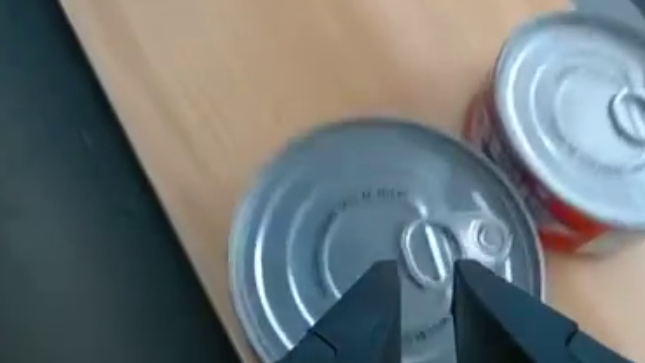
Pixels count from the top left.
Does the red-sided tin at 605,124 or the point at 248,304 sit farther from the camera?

It would be the red-sided tin at 605,124.

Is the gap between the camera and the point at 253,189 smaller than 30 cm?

Yes.

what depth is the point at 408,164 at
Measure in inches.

Maybe 6.4 in.

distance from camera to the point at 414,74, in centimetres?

Roughly 21.9 cm from the viewpoint.

